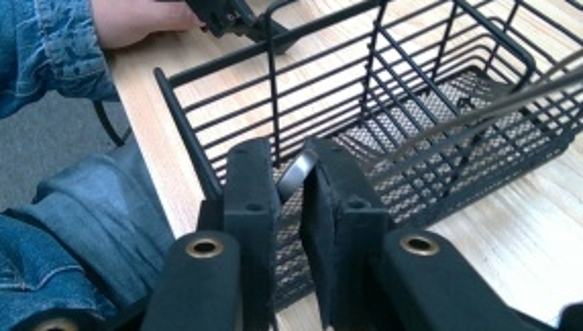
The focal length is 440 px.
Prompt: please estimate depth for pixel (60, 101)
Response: 1216 mm from the camera.

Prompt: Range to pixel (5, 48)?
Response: Around 323 mm.

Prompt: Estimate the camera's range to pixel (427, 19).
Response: That's 380 mm.

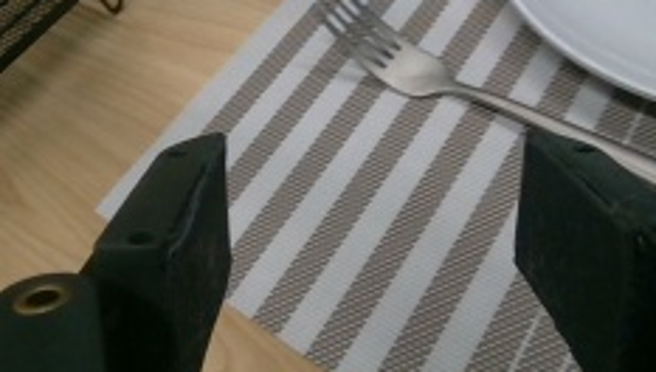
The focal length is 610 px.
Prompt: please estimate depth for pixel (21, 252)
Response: 240 mm from the camera.

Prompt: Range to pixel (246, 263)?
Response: Around 222 mm.

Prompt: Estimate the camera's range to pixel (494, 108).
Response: That's 233 mm.

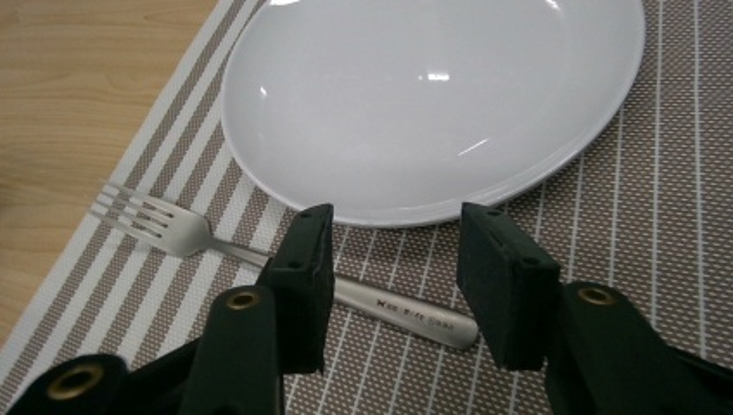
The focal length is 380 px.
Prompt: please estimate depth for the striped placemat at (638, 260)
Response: 132 mm from the camera.

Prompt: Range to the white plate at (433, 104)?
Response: Around 183 mm.

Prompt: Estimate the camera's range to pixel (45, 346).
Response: That's 185 mm.

